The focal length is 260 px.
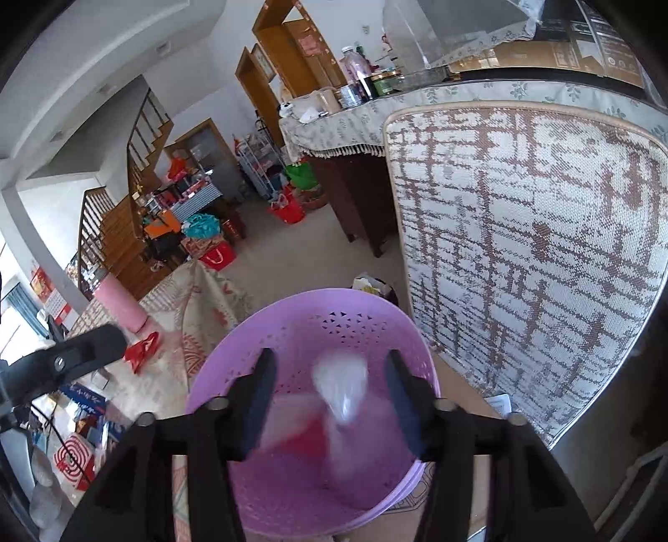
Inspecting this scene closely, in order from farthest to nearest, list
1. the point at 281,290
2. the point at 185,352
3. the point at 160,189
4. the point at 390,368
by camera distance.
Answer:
the point at 160,189 → the point at 281,290 → the point at 185,352 → the point at 390,368

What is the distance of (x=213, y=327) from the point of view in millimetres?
435

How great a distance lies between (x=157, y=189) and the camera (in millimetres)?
2604

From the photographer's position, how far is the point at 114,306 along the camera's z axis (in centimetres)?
42.1

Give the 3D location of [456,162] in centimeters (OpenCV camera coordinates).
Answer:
(15.0, -14.7, 24.9)

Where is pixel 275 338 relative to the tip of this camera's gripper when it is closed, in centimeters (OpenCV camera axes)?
(-5.9, 1.8, 13.8)

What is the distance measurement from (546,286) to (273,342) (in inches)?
12.24

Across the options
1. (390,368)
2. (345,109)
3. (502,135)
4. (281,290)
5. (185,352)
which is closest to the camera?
(390,368)

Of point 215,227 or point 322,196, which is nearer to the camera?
point 215,227

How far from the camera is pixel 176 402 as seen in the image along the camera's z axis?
0.242 metres

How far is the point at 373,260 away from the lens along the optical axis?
5.177 feet

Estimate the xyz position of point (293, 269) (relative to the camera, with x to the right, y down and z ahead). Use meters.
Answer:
(-0.271, -0.135, 1.928)

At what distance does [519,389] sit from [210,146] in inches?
210.20

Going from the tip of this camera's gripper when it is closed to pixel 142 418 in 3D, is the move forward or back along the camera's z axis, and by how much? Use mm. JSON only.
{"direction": "back", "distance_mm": 68}

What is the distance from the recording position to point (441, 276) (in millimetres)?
386

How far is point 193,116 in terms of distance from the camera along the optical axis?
349.4 cm

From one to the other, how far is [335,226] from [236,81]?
12.950 feet

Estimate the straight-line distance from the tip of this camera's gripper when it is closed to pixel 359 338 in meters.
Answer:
0.133

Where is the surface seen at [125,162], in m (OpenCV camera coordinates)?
(-3.967, -2.434, 3.340)

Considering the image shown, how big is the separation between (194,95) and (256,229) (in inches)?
128.39

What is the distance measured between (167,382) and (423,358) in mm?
318

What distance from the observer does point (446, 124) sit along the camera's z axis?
0.782 feet

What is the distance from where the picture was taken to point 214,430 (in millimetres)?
62

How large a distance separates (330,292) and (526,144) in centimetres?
24.7

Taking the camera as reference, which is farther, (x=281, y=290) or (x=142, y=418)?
(x=281, y=290)

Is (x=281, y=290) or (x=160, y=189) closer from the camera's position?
(x=281, y=290)

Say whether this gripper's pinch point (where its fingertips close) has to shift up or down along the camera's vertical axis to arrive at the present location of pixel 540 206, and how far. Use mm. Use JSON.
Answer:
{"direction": "up", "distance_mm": 116}
